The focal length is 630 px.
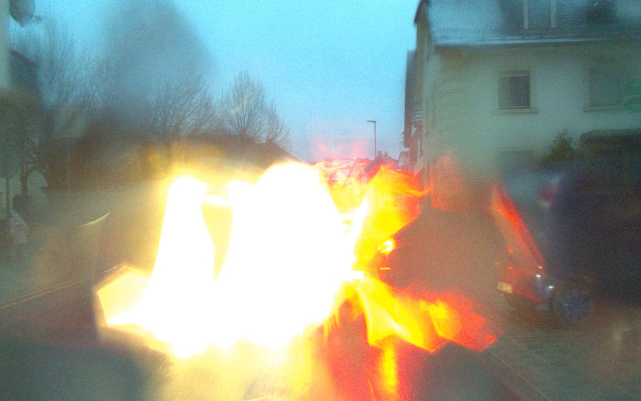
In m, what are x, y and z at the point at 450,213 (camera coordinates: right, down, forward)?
(4.47, 0.44, 21.44)

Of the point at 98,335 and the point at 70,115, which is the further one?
the point at 70,115

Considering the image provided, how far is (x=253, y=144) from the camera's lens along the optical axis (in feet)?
175

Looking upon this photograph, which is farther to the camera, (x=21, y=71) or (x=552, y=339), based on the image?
(x=21, y=71)

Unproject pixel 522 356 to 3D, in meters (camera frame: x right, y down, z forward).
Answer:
(2.09, 1.53, 6.39)

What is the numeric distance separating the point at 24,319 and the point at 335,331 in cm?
444

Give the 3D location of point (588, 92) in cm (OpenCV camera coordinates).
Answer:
(904, -347, 2085)

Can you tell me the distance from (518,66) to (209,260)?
40.0 feet

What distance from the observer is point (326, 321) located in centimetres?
948

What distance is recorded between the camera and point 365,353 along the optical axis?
31.5ft

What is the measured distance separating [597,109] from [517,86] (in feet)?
9.09

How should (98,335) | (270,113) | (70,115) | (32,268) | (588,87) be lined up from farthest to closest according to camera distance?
1. (270,113)
2. (588,87)
3. (70,115)
4. (32,268)
5. (98,335)

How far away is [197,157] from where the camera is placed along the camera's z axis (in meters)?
34.8

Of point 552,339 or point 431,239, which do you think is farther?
point 431,239

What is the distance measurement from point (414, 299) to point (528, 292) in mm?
2864

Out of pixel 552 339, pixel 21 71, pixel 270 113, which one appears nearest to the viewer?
pixel 552 339

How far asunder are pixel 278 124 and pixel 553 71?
33.8 m

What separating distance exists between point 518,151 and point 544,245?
14669 mm

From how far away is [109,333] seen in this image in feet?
25.9

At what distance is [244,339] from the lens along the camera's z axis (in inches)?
295

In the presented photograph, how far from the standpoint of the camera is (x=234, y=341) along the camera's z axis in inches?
290

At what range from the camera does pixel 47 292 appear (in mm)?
11918

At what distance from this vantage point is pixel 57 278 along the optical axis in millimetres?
13753
